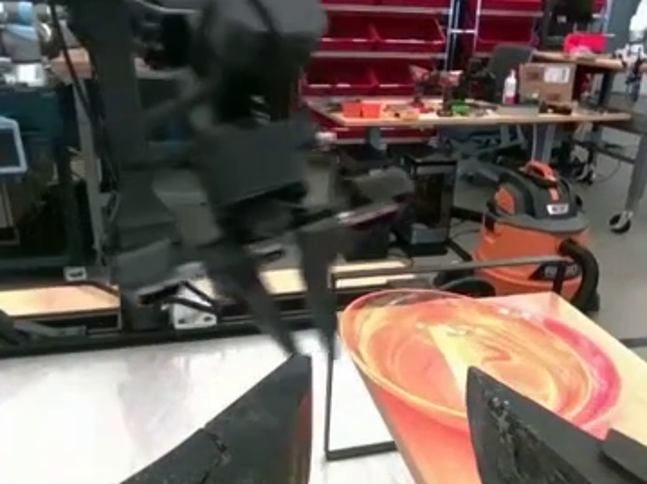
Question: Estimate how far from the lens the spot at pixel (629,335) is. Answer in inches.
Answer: 88.2 in

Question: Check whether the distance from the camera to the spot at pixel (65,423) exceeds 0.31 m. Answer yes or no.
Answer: Yes

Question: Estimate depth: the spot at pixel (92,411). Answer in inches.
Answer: 21.5 in

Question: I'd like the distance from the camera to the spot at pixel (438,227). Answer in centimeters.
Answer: 302.1 cm

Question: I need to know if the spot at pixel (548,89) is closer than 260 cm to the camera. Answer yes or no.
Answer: No

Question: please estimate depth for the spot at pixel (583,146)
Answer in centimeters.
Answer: 353.8 cm

